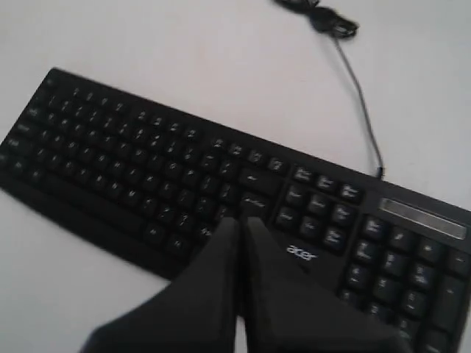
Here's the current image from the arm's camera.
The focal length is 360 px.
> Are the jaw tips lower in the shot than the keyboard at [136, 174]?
yes
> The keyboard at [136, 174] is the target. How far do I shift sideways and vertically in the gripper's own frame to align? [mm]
89 millimeters left, 54 millimeters down
